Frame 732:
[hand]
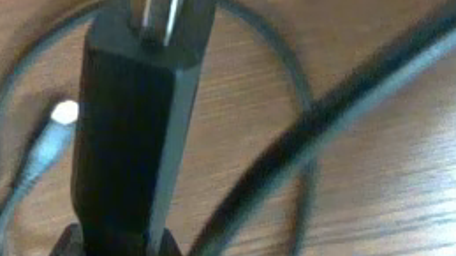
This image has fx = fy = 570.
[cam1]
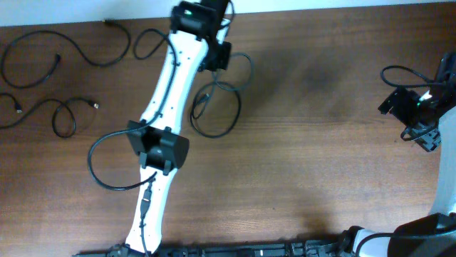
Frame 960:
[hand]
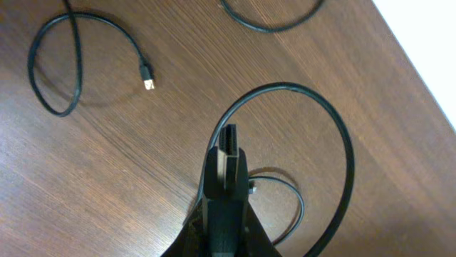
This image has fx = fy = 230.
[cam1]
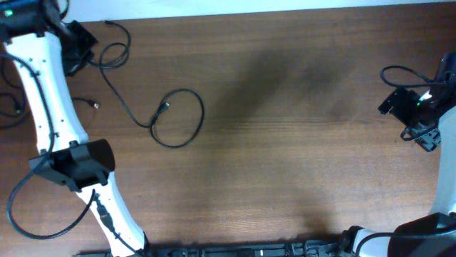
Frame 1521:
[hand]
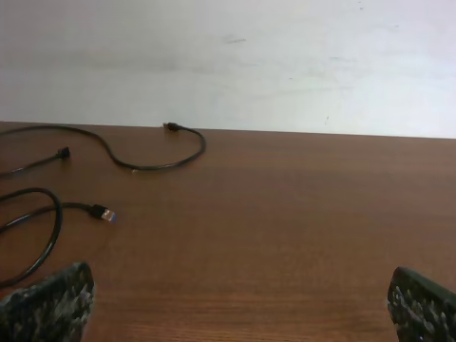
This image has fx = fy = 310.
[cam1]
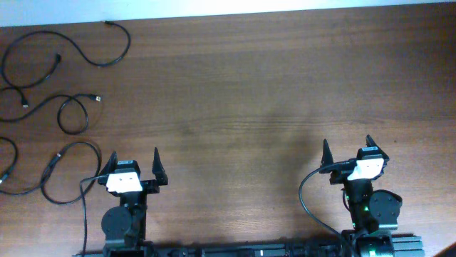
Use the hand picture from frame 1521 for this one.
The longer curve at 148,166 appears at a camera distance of 19.5 inches.
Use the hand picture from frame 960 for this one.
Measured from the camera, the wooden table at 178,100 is 12.7 inches away.
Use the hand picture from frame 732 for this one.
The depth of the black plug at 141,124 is 2.9 inches.
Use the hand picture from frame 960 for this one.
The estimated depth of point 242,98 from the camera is 13.1 inches.
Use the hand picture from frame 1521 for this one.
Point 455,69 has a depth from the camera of 20.8 inches.
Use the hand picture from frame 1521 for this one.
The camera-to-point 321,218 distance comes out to 15.2 inches.
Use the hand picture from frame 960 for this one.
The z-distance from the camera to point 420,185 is 17.1 inches.
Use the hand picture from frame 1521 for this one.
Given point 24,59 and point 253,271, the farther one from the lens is point 24,59.
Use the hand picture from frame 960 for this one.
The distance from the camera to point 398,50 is 14.6 inches.
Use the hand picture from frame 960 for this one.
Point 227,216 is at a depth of 2.7 inches.
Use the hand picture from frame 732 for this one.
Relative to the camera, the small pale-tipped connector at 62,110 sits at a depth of 9.4 inches.
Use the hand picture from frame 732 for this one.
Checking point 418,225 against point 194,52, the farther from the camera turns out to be point 418,225.
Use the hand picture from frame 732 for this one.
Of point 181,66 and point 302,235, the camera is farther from point 302,235.
